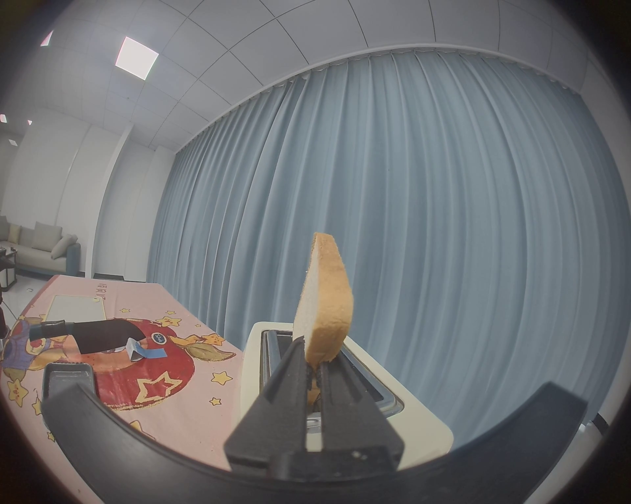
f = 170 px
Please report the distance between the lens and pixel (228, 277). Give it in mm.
1118
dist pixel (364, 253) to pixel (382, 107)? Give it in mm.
944
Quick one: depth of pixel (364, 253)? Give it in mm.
751
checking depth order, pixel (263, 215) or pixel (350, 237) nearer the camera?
pixel (350, 237)
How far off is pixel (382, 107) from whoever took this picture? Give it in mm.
832
